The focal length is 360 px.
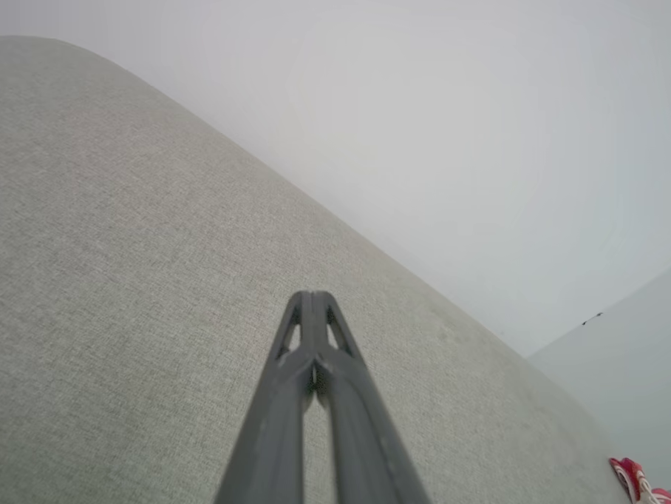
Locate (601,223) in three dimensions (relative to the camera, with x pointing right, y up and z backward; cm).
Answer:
(49.5, 5.4, -69.6)

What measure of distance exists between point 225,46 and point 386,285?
43.5 cm

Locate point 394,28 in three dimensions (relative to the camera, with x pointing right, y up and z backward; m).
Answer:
(0.085, 0.326, -0.525)

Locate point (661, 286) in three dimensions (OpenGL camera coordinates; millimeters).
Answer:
(681, -73, -777)

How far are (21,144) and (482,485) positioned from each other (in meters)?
0.419

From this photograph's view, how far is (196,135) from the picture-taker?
1.309 feet

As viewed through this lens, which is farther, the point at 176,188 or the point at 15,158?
the point at 176,188

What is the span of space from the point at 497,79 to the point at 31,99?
0.591 m

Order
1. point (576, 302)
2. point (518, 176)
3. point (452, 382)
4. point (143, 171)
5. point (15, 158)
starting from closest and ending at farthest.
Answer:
point (15, 158)
point (143, 171)
point (452, 382)
point (518, 176)
point (576, 302)

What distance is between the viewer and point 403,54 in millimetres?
544

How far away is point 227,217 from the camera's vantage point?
0.308 meters

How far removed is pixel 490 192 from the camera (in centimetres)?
66.3

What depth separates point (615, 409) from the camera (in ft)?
3.293

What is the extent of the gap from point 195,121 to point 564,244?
0.691 metres

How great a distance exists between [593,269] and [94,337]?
861 mm

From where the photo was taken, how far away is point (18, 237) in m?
0.183

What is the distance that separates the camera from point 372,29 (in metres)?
0.527

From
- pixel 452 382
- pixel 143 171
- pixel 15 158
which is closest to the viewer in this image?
pixel 15 158

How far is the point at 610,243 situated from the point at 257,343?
0.760 meters

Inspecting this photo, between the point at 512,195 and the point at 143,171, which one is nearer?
the point at 143,171

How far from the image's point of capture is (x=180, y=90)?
57.0 cm

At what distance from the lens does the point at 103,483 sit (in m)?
0.146

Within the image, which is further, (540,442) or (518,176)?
(518,176)
